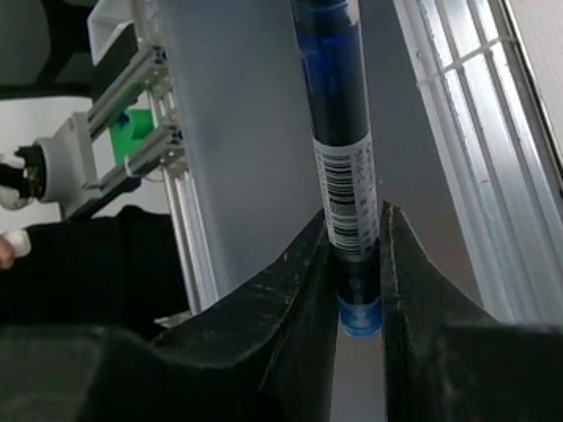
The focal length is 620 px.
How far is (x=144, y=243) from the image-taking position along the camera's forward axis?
43.79 inches

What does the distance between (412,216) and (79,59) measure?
1.192 metres

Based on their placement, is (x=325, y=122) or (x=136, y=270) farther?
(x=136, y=270)

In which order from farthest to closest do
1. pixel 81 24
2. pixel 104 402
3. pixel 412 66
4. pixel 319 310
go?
pixel 81 24, pixel 412 66, pixel 319 310, pixel 104 402

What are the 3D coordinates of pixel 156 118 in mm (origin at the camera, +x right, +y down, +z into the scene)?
(-178, -135, 929)

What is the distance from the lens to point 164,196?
1017 millimetres

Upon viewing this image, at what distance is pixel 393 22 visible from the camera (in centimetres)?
52.8

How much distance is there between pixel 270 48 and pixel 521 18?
1.055 feet

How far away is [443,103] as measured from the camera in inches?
19.41

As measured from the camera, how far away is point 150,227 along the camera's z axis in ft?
3.680

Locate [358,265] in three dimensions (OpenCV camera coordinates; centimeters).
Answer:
(1.5, 1.1, 12.2)

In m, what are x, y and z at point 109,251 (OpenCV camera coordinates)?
(-0.284, 0.064, 1.117)

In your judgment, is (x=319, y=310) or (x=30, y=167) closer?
(x=319, y=310)

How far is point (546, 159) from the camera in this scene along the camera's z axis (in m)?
0.424

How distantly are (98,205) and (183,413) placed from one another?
1110mm

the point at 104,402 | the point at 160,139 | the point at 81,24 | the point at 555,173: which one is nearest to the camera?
the point at 104,402

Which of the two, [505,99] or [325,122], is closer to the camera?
[325,122]

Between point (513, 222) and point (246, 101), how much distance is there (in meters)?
0.381

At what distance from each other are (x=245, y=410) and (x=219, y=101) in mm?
751

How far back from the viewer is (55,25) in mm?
1494

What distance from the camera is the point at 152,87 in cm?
93.1

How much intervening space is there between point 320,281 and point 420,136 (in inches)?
17.33

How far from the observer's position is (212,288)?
844 mm
